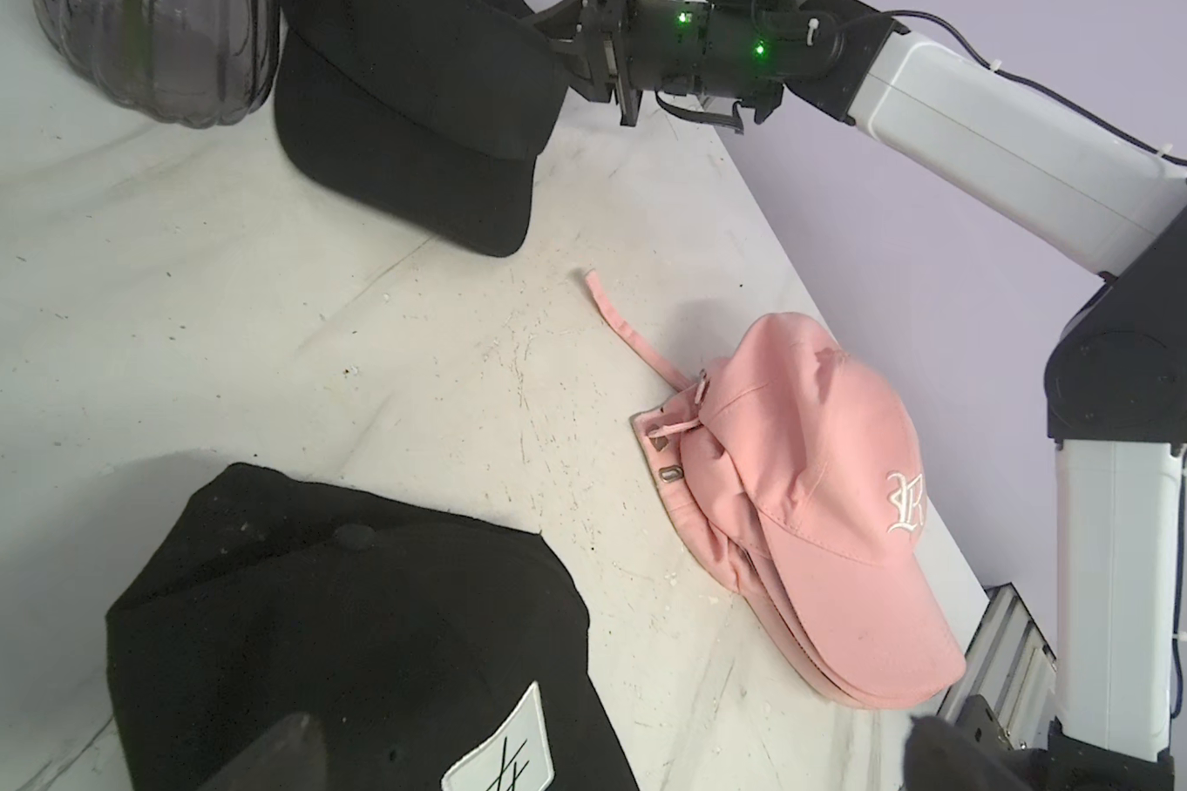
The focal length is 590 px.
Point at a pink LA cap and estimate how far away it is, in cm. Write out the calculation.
Position in the image: (792, 452)
Edge pixels: (671, 516), (915, 435)
Size in pixels = √((915 − 671)² + (516 − 435)²) = 257 px
Physical size ≈ 18.2 cm
Distance = focal length × physical size ÷ size in pixels = 590 × 18.2 ÷ 257 = 41.8 cm
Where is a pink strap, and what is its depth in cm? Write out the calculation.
Position in the image: (641, 347)
Edge pixels: (585, 279), (683, 389)
Size in pixels = √((683 − 585)² + (389 − 279)²) = 147 px
Physical size ≈ 11.5 cm
Distance = focal length × physical size ÷ size in pixels = 590 × 11.5 ÷ 147 = 46.2 cm
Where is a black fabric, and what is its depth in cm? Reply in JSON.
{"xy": [356, 608], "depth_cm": 20.5}
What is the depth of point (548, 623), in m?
0.264
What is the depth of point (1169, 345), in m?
0.308
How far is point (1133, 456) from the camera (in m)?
0.326
